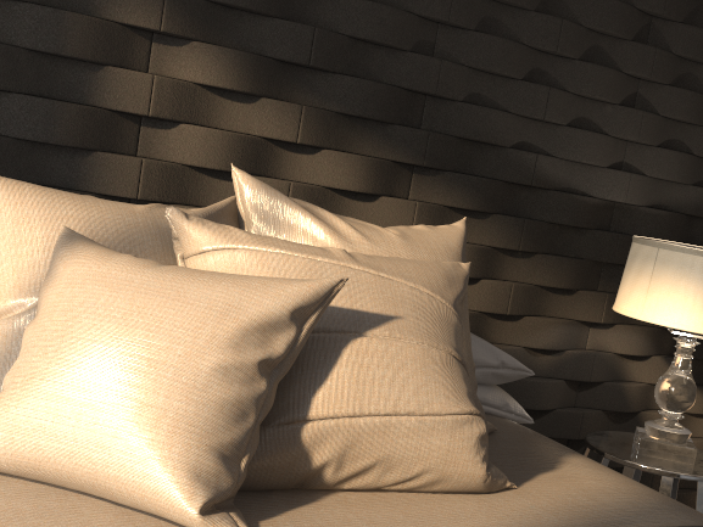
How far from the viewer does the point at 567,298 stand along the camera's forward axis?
3408 mm

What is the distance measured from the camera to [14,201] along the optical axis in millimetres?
1979

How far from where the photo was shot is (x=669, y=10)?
3379 mm

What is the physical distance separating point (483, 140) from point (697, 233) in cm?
104

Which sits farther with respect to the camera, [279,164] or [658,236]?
[658,236]

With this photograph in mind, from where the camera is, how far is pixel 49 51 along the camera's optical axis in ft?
8.10

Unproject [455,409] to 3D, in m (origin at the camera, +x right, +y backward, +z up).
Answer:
(0.18, -1.87, -0.26)

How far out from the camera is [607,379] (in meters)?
3.54

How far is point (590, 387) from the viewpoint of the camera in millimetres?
3539

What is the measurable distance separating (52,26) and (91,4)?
12 centimetres

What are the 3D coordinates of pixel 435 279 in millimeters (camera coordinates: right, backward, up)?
(163, -2069, -31)

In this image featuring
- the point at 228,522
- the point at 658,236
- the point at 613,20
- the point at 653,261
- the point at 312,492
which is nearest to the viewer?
the point at 228,522

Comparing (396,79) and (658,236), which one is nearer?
(396,79)

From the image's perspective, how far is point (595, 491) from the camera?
2.08m

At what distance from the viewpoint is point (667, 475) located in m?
2.96

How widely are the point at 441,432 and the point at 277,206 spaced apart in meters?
0.66

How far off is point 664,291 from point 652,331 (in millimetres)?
675

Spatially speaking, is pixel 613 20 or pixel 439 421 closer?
pixel 439 421

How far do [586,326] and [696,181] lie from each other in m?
0.65

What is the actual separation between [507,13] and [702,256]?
891mm

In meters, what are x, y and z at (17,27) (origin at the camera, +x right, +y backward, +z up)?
(-0.73, -2.45, 0.52)

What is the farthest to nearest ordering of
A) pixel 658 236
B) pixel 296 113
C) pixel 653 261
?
pixel 658 236
pixel 653 261
pixel 296 113

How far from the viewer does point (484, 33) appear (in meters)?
3.05
